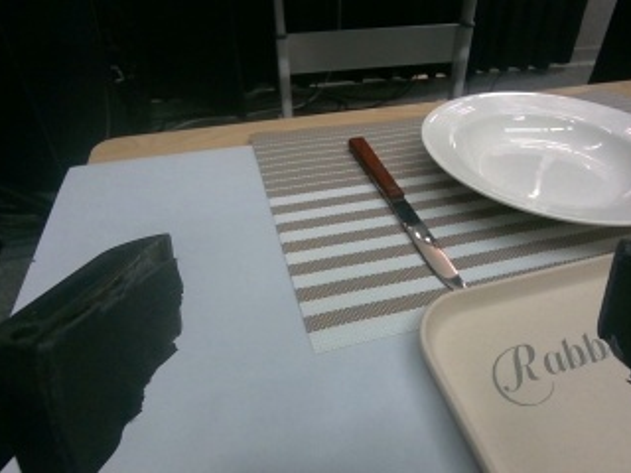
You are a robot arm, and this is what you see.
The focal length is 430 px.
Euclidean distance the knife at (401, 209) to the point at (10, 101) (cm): 122.2
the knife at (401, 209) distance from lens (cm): 31.1
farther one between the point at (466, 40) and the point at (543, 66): point at (543, 66)
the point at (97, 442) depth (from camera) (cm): 6.6
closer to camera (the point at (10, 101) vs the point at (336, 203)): point at (336, 203)
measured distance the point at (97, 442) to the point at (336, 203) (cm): 27.3
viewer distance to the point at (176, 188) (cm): 35.5
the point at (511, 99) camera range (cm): 39.9
